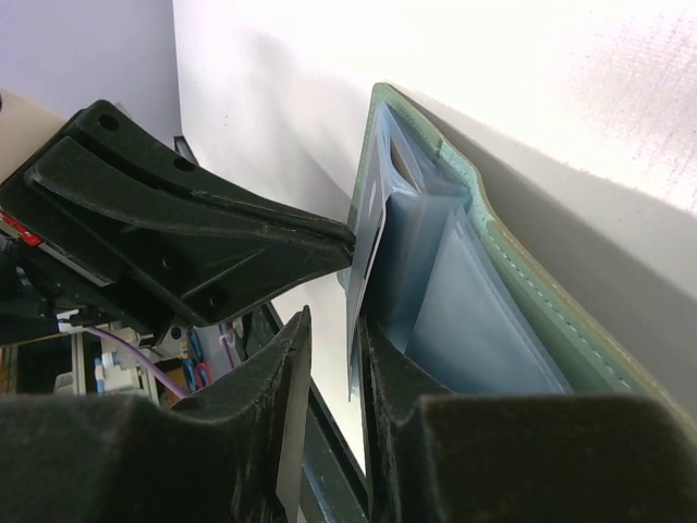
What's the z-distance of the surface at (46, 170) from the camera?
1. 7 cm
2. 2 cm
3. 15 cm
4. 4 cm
3
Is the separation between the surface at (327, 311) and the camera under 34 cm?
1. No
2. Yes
2
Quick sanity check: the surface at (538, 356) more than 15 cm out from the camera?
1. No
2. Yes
1
